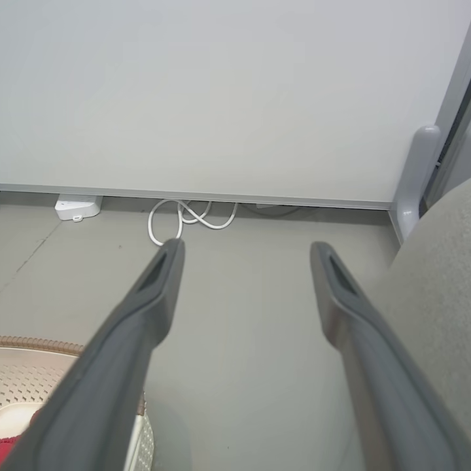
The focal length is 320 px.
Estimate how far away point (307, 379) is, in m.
0.47
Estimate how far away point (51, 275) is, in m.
0.62
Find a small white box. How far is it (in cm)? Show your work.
Position in the image: (76, 207)
Endpoints: (55, 206), (99, 209)
Span in the image = sqrt((99 - 55)^2 + (209 - 206)^2) = 44 px
Real span: about 9.8 cm
Distance = focal length * real span / span in the image = 320 * 9.8 / 44 = 71.3 cm
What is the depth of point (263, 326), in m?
0.53
